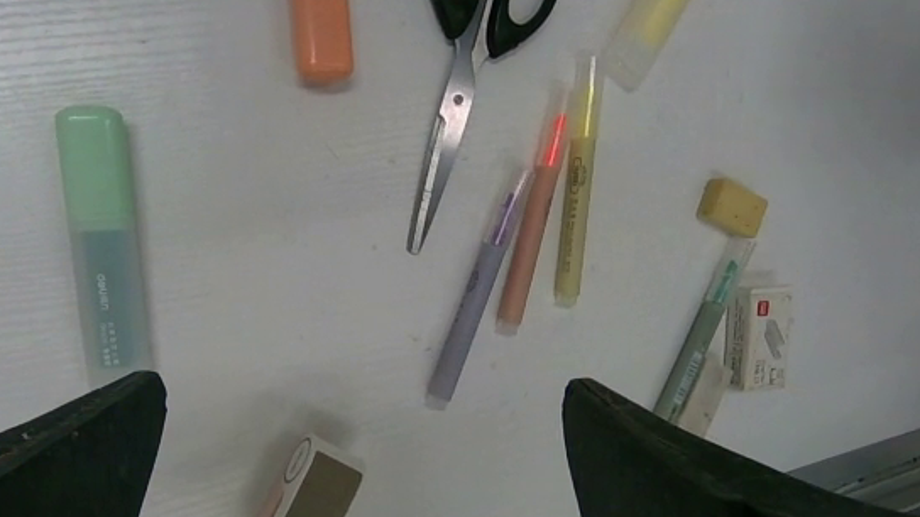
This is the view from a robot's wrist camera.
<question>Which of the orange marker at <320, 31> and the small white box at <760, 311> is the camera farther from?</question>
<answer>The small white box</answer>
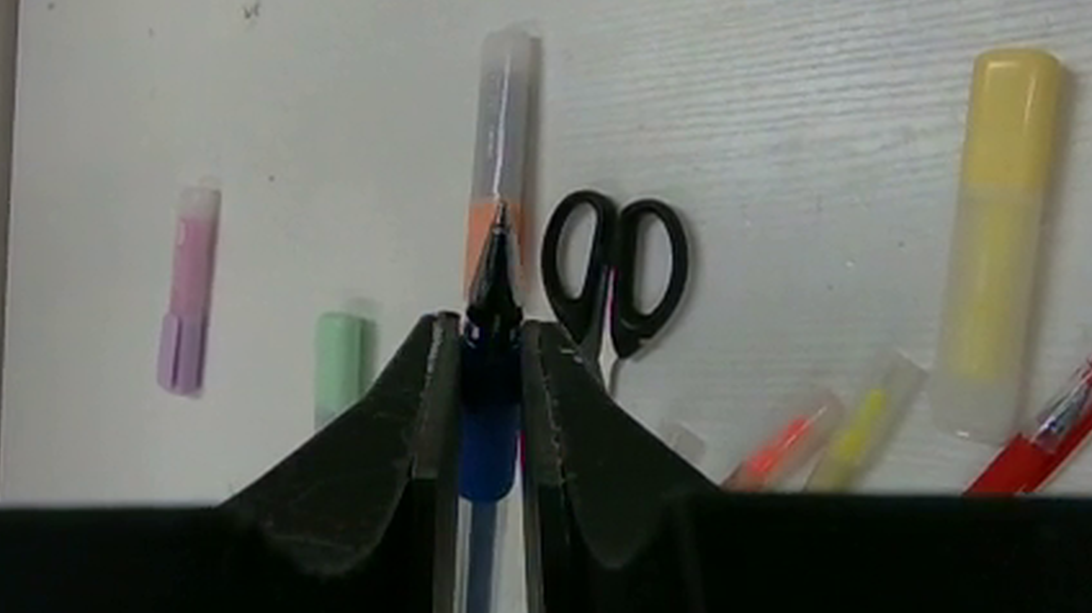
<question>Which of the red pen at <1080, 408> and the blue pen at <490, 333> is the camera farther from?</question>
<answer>The red pen</answer>
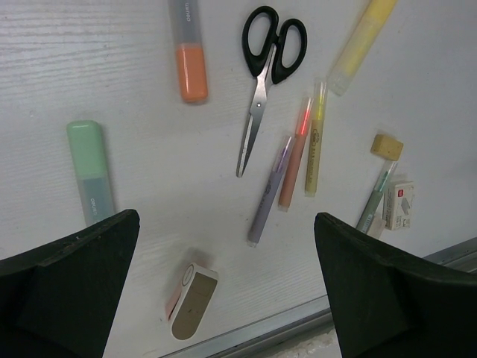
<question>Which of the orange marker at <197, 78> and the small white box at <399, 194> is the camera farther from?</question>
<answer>The small white box</answer>
